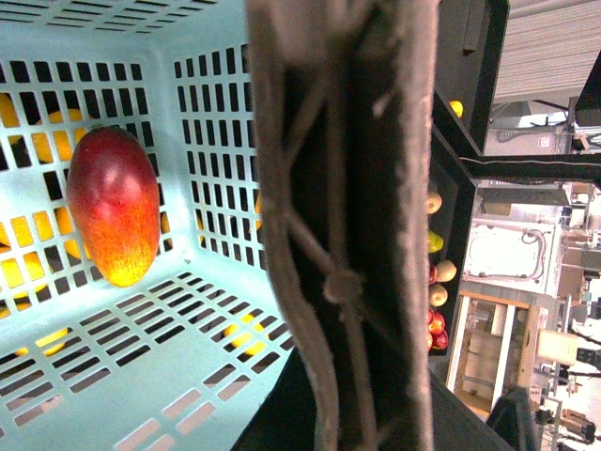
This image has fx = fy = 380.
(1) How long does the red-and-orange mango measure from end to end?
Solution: 0.118 m
